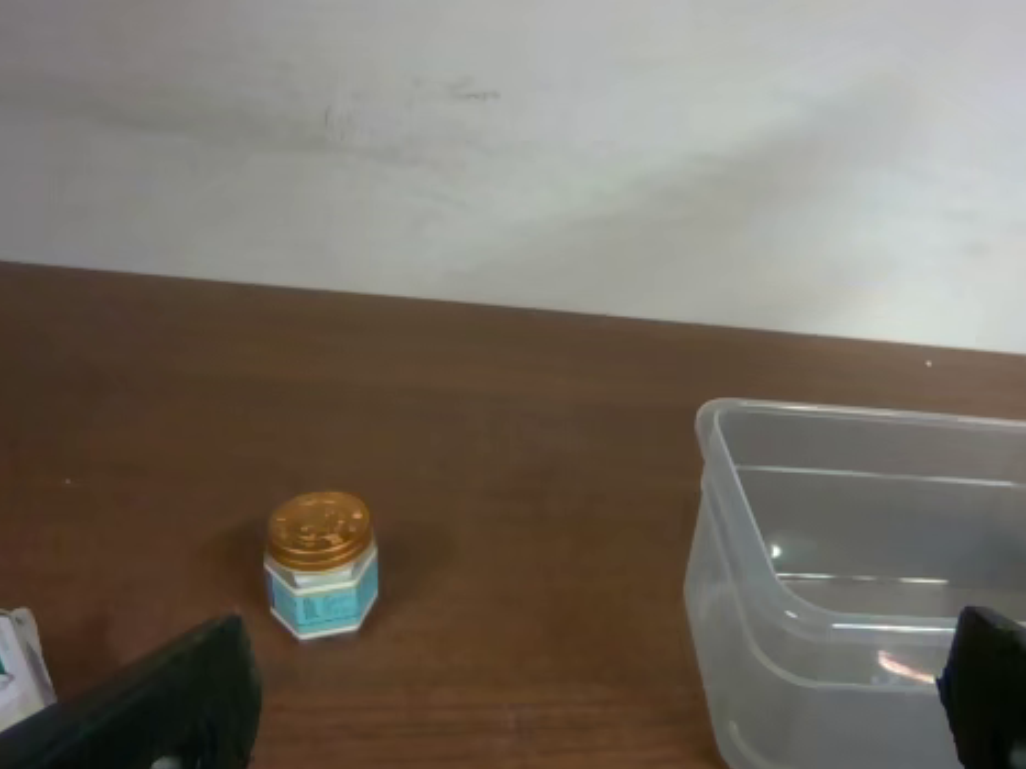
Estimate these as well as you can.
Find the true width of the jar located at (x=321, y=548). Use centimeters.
4.2cm
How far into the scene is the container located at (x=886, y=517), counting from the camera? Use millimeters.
349mm
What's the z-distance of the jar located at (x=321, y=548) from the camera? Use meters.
0.275m
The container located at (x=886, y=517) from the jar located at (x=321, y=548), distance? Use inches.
10.2in
